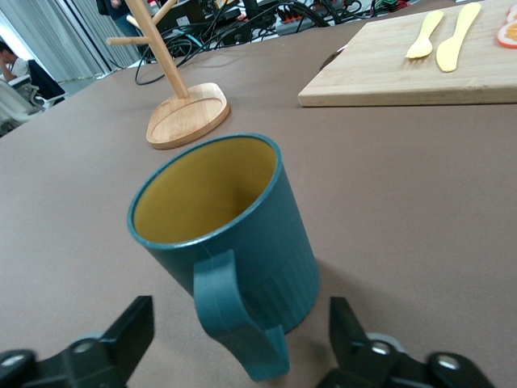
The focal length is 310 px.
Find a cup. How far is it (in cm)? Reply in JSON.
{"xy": [216, 214], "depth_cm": 20.7}
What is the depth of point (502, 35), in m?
0.315
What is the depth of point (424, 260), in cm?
18.9
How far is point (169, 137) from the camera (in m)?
0.453
